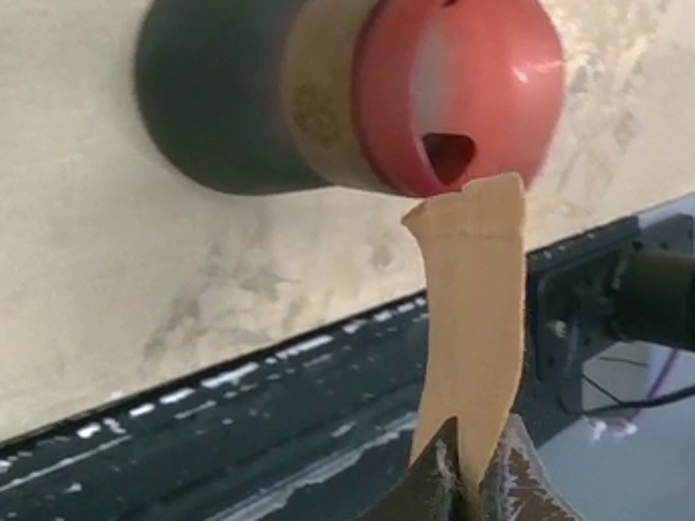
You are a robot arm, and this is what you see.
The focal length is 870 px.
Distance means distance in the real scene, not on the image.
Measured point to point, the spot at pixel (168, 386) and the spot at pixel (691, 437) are 489 mm apart.
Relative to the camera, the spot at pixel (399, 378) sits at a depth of 441 mm.
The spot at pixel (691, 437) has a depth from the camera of 683 mm.
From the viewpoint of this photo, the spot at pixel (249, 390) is 382 mm away.
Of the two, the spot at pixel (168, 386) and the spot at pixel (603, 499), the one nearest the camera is the spot at pixel (168, 386).
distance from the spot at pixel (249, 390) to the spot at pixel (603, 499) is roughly 330 mm
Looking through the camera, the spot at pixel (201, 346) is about 367 mm away.
